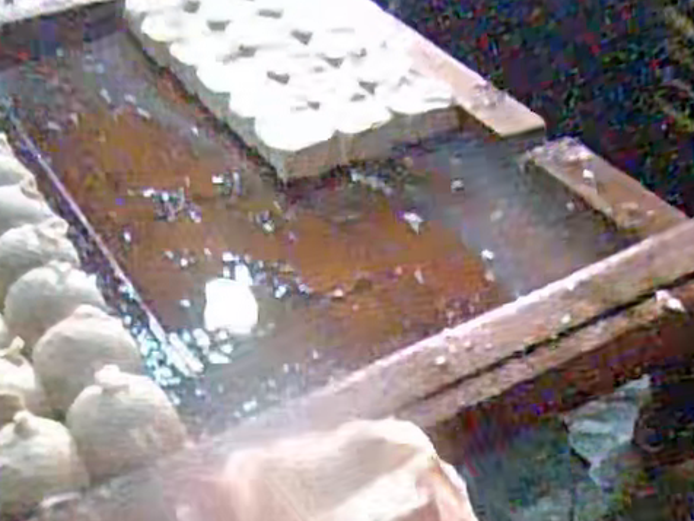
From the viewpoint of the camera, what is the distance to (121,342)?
1.983 feet

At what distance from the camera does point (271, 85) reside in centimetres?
86.0

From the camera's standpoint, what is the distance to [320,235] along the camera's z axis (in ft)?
2.441

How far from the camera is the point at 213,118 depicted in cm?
84.4

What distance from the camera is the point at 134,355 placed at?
603mm

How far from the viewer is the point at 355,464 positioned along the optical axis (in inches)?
14.93

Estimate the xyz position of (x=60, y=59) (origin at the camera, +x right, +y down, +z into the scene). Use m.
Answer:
(-0.271, -0.190, 0.913)

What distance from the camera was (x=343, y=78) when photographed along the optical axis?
2.866 feet

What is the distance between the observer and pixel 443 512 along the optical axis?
0.380 m

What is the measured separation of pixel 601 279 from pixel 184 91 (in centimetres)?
41.6

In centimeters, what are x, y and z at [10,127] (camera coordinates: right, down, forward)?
(-29.5, -11.6, 84.4)

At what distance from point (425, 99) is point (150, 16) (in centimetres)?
29.8

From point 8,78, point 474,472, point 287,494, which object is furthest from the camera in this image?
point 8,78

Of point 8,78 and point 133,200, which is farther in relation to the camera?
point 8,78

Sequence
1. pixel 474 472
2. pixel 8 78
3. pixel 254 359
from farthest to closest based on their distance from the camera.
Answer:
pixel 8 78, pixel 254 359, pixel 474 472

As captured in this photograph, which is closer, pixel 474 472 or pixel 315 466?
pixel 315 466

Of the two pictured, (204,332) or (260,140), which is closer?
(204,332)

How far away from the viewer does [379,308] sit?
69.2cm

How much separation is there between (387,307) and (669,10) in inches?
15.15

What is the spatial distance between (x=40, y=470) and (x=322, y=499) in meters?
0.238

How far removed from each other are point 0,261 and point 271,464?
35.2 cm

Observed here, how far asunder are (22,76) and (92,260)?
273mm

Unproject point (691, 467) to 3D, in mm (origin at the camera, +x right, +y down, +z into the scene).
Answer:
(216, 130, 607)
